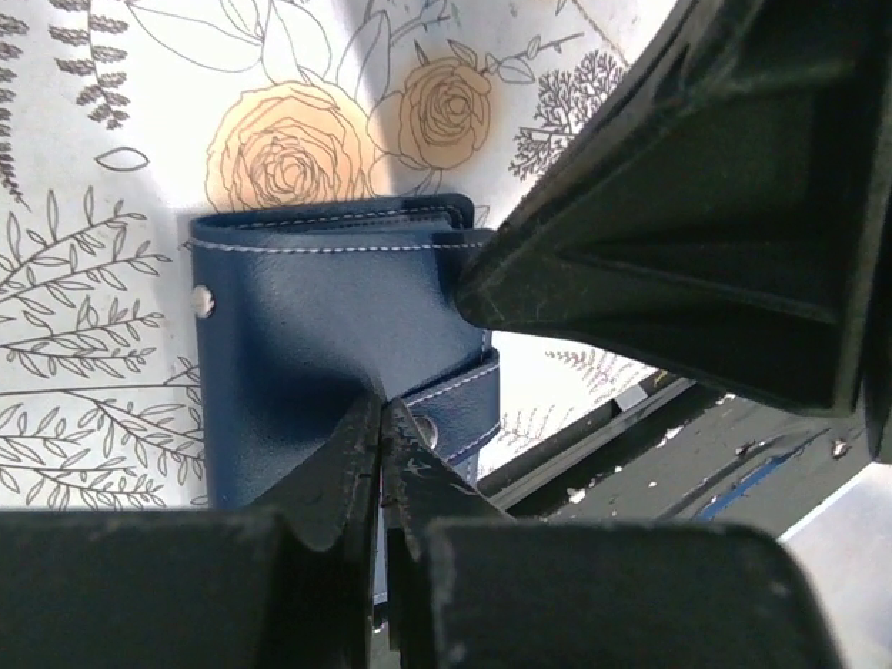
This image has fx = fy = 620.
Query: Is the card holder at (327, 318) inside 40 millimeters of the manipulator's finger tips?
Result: Yes
